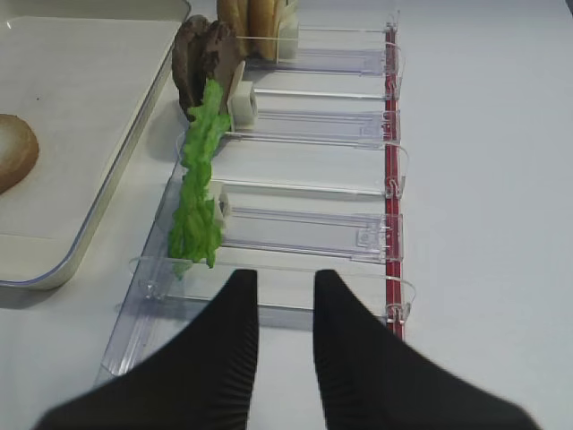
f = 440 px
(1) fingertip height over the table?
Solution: 16.9cm
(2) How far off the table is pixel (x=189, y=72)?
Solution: 8.1cm
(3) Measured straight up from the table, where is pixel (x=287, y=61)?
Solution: 0.0cm
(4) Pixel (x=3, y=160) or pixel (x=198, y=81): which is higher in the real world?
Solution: pixel (x=198, y=81)
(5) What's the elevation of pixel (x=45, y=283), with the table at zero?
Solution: 1.6cm
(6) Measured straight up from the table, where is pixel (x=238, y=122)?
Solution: 1.6cm
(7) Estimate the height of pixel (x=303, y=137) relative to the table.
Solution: 0.0cm
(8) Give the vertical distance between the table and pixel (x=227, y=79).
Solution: 6.1cm
